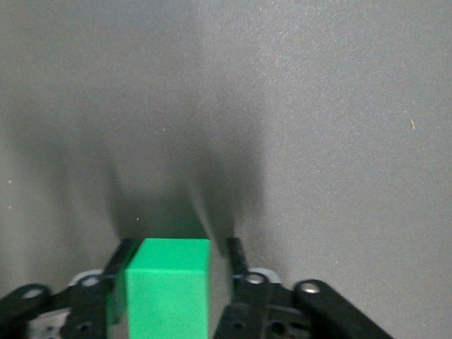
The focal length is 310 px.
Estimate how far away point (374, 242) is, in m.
0.155
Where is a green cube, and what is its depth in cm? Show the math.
Position in the image: (168, 272)
Edge pixels: (127, 288), (208, 288)
Apparent span = 208 − 127 = 81 px
Physical span ≈ 3.4 cm
Distance = focal length × physical span ÷ apparent span = 310 × 3.4 ÷ 81 = 13.0 cm
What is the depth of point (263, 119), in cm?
15.1
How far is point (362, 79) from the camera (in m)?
0.146
